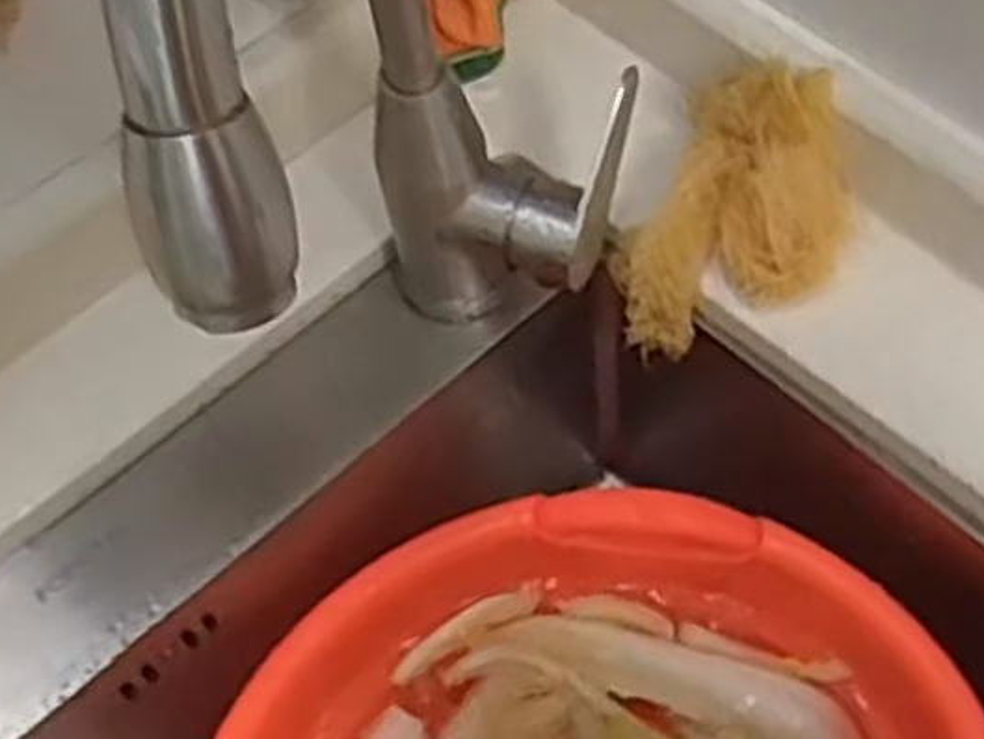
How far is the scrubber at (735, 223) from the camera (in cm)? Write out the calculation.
Edge pixels: (825, 70), (666, 357)
Real span ~ 13.9 cm
Span in the image = sqrt((825 - 666)**2 + (357 - 70)**2) = 328 px
Focal length ~ 1330 px
Depth = focal length * real span / span in the image = 1330 * 13.9 / 328 = 56.4 cm
